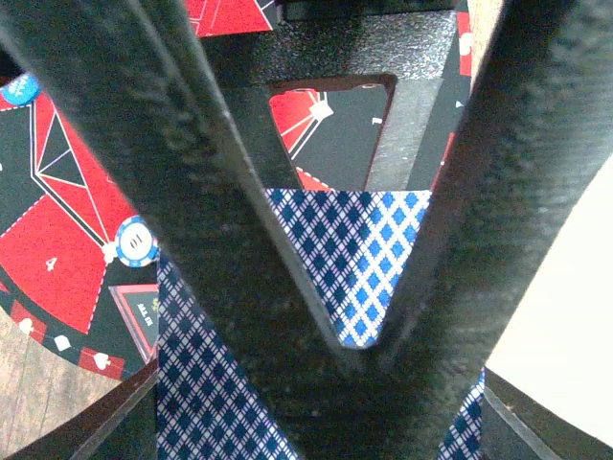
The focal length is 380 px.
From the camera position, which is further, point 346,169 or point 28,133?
point 28,133

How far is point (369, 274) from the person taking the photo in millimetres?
69

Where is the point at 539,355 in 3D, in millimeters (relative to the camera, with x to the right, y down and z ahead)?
(143, 76, 231)

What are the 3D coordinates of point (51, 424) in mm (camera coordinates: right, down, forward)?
(-218, 160, 312)

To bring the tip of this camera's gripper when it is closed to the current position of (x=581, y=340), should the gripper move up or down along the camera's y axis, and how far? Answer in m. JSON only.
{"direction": "down", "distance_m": 0.031}

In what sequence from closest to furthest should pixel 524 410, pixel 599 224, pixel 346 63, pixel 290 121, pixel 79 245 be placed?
pixel 524 410 → pixel 346 63 → pixel 599 224 → pixel 290 121 → pixel 79 245

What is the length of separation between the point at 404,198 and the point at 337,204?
0.01 m

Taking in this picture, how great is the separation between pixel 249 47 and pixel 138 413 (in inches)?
3.41

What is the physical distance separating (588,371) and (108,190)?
1.219 feet

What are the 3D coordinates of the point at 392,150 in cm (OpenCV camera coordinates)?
(2.2, -2.2, 10.0)

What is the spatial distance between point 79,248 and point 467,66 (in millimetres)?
337

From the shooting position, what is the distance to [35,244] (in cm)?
32.9

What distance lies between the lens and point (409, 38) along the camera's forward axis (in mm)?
94

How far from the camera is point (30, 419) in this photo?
1.041 ft

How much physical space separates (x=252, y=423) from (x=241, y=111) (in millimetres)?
74

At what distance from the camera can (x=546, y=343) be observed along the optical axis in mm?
231

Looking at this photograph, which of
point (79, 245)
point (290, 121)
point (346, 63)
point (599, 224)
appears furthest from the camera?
point (79, 245)

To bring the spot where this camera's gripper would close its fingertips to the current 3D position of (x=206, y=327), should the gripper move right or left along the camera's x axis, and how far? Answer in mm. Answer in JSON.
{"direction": "left", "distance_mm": 20}

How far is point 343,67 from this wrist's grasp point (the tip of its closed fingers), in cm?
7.8

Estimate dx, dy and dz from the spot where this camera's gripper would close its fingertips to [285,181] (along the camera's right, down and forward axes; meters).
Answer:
(-0.007, -0.049, 0.010)

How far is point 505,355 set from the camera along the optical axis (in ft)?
0.77

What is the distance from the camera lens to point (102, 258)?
0.31 m

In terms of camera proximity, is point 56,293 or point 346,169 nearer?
point 346,169

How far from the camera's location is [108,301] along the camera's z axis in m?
0.31

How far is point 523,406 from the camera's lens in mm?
63

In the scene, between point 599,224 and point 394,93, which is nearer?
point 394,93
